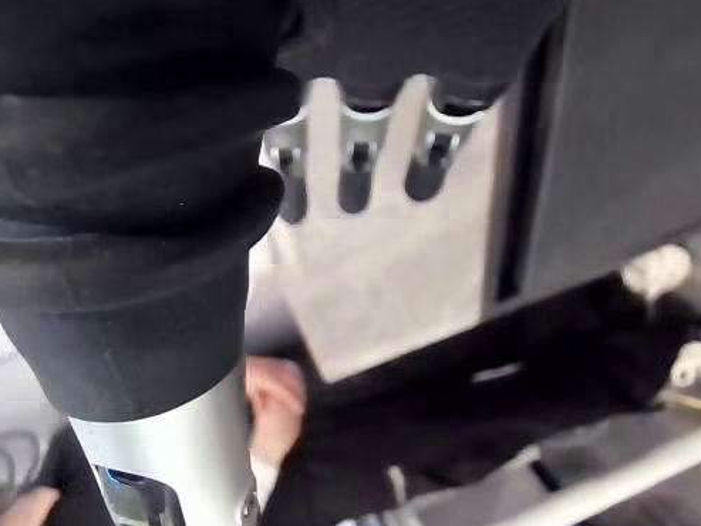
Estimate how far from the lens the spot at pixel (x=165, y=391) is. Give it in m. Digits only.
0.068
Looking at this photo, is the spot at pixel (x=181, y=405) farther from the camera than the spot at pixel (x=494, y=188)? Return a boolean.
false
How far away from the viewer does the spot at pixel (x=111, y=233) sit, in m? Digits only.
0.054
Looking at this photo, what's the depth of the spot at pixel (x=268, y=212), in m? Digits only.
0.069
